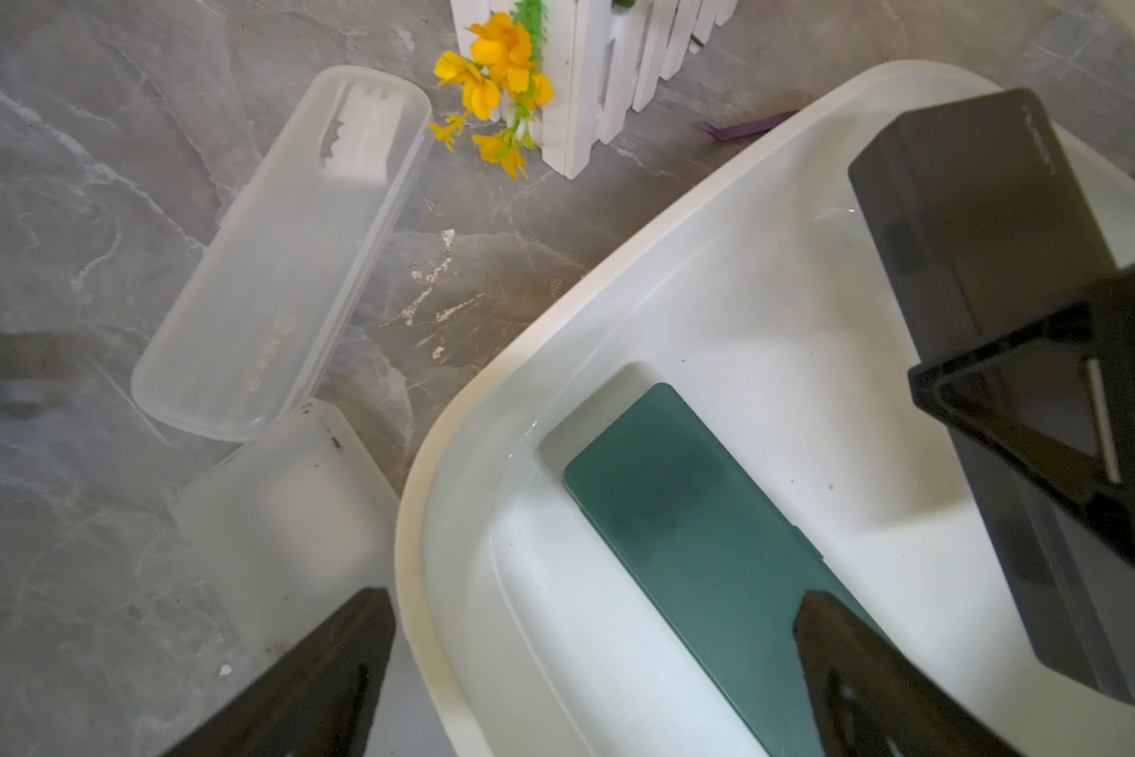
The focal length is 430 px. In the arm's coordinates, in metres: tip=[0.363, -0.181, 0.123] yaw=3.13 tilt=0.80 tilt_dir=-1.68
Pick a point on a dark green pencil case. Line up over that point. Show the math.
Dark green pencil case: at (700, 543)
Going straight down, the gripper lands at: (564, 566)
Error right in the picture ≈ 0.060 m
Error up in the picture ≈ 0.010 m
Picture right, in the arm's axes = (cos(yaw), sin(yaw)) = (cos(3.13), sin(3.13)) = (-1.000, 0.012)
Picture up, in the arm's axes = (-sin(yaw), cos(yaw)) = (-0.012, -1.000)
Move = error right · picture right + error up · picture up = 0.060 · (-1.000, 0.012) + 0.010 · (-0.012, -1.000) = (-0.060, -0.009) m
Target = tip + move = (0.363, -0.181) + (-0.060, -0.009) = (0.303, -0.190) m
Distance to move = √((-0.060)² + (-0.009)²) = 0.061 m
Lined up before moving (within 0.02 m)? 0.061 ≥ 0.02, so no
